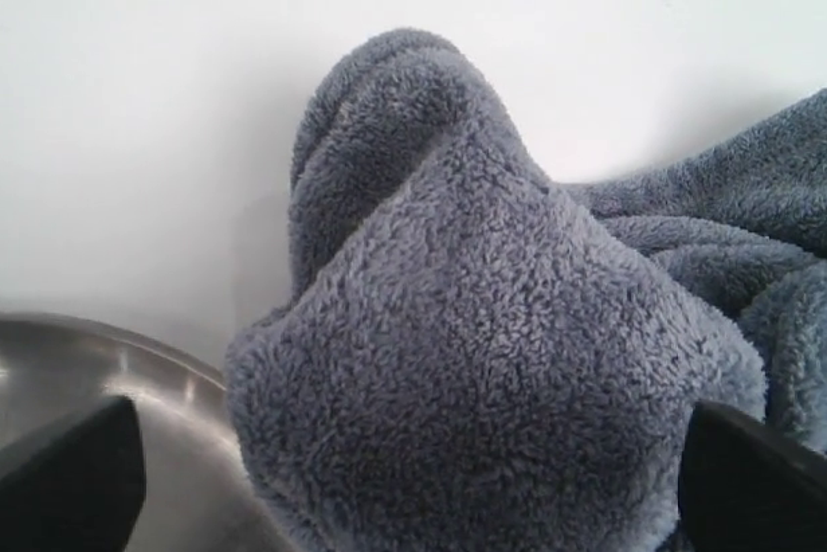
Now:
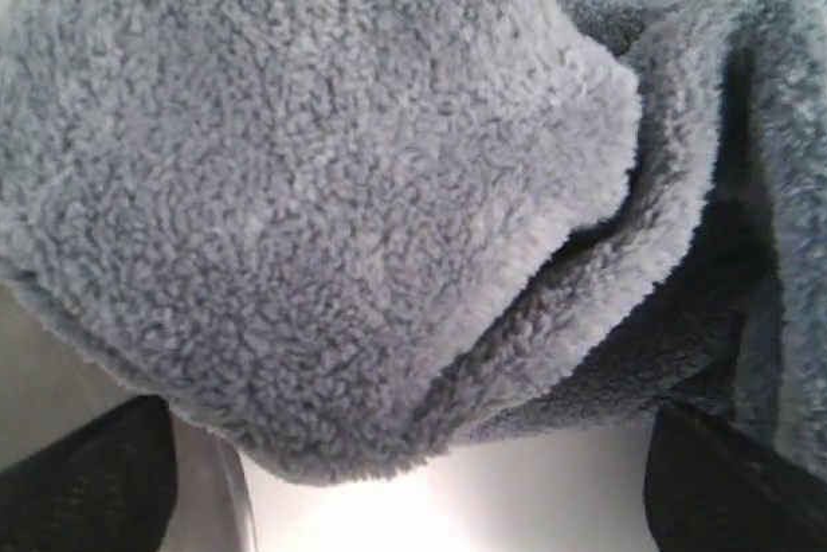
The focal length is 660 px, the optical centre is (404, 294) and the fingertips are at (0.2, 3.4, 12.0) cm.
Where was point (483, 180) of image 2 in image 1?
[639, 446]
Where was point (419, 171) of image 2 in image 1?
[586, 436]
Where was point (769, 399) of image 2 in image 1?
out of view
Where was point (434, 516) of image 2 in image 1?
out of view
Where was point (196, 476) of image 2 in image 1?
out of view
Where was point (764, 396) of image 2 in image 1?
out of view
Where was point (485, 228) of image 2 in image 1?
[641, 486]
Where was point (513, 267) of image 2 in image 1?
[664, 517]
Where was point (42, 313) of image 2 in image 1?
[295, 533]
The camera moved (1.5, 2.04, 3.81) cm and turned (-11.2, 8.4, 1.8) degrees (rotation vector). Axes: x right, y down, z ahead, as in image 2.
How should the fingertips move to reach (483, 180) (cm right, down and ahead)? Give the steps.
Match in image 1: (639, 446)
Lens distortion: small
Without the rotation = (639, 446) rotated by (11.2, -8.4, -1.8) degrees = (533, 305)
Parallax in y = 305 − 180 = 125 px
Pixels from centre = 305 − 294 = 11 px
Depth = (focal length × move down − pixels from centre × move ahead) / parallax = (660 × 2.04 − 11 × 3.81) / 125 = (1346.4 − 41.91) / 125 = 1304.49 / 125 = 10.4 cm
Right of the camera = (x − centre x) × depth / focal length = (483 − 404) × 10.4 / 660 = 1.2 cm
Down from the camera = (y − centre y) × depth / focal length = (180 − 294) × 10.4 / 660 = -1.8 cm
Offset = (right, down, depth) − fingertips = (1.2, -1.8, 10.4) − (0.2, 3.4, 12.0) = (1.0, -5.2, -1.6) cm
Would closing now pinch that exact spot? no
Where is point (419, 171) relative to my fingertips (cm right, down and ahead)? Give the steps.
Match in image 1: (586, 436)
Lens distortion: small
Without the rotation = (586, 436) rotated by (11.2, -8.4, -1.8) degrees = (484, 299)
Parallax in y = 299 − 171 = 128 px
Pixels from centre = 299 − 294 = 5 px
Depth = (focal length × move down − pixels from centre × move ahead) / parallax = (660 × 2.04 − 5 × 3.81) / 128 = (1346.4 − 19.05) / 128 = 1327.35 / 128 = 10.4 cm
Right of the camera = (x − centre x) × depth / focal length = (419 − 404) × 10.4 / 660 = 0.2 cm
Down from the camera = (y − centre y) × depth / focal length = (171 − 294) × 10.4 / 660 = -1.9 cm
Offset = (right, down, depth) − fingertips = (0.2, -1.9, 10.4) − (0.2, 3.4, 12.0) = (0.0, -5.3, -1.6) cm
Would closing now pinch that exact spot? no
